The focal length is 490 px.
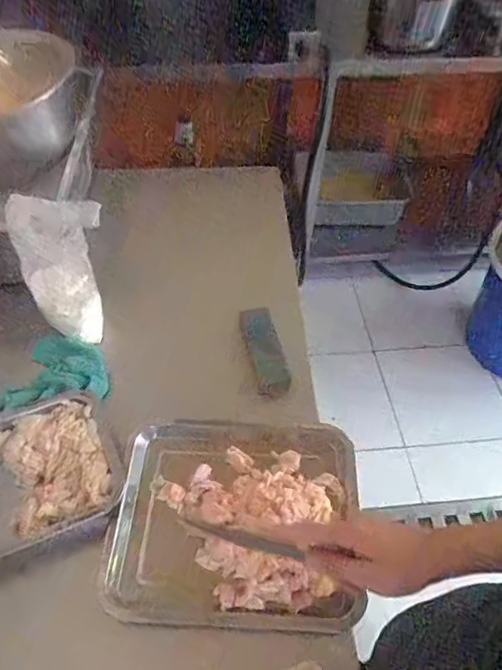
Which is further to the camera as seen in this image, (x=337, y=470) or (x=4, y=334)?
(x=4, y=334)

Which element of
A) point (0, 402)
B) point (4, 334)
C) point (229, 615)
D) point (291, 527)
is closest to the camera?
point (291, 527)

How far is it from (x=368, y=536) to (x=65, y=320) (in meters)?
0.552

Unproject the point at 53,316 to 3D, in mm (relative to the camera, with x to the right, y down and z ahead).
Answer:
(-305, -26, 765)

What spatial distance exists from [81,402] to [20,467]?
11.2 cm

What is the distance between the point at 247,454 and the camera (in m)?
0.663

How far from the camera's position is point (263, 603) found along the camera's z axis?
0.530 meters

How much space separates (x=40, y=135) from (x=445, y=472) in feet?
4.454

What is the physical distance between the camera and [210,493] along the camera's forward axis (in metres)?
0.612

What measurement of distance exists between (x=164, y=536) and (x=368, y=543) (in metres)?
0.261

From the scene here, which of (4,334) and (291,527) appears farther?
(4,334)

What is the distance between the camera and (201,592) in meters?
0.545

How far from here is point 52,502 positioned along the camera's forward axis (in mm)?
598

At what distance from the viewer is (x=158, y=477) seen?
638 millimetres

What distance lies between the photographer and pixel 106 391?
0.726 meters

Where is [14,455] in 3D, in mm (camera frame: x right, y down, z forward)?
(-306, 156, 628)

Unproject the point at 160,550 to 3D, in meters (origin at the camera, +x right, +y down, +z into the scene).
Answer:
(-0.110, 0.261, 0.579)

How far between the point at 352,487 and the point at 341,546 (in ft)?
0.566

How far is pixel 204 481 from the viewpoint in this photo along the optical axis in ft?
2.056

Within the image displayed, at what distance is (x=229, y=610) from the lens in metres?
0.527

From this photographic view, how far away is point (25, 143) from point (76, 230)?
23.6cm

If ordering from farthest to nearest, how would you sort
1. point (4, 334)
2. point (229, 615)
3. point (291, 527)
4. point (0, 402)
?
1. point (4, 334)
2. point (0, 402)
3. point (229, 615)
4. point (291, 527)

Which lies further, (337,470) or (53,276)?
(53,276)
